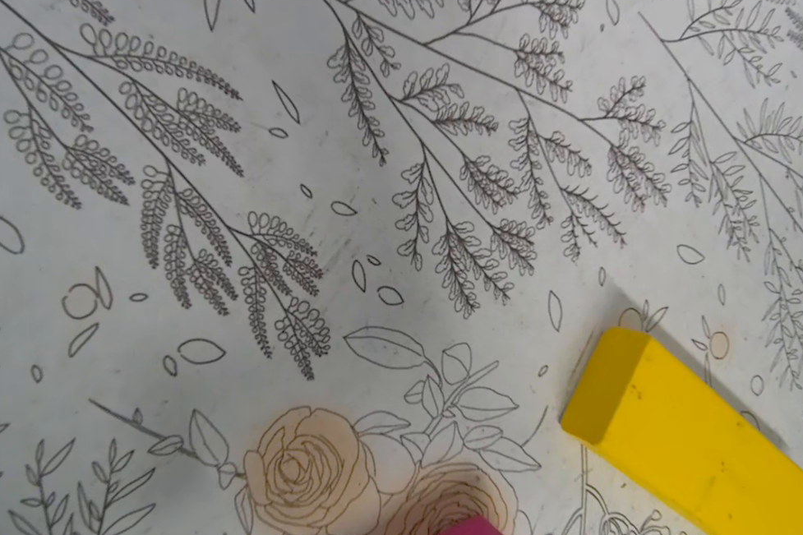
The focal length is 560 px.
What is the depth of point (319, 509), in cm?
12.1
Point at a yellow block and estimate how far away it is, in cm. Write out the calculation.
Location: (643, 409)
Edges: (665, 502), (733, 409)
Size in the image = √((733 − 665)² + (502 − 409)²) = 115 px
Real size ≈ 3.0 cm
Depth = focal length × real size ÷ size in the image = 560 × 3.0 ÷ 115 = 14.6 cm
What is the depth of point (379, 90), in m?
0.122
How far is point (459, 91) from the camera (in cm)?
13.0
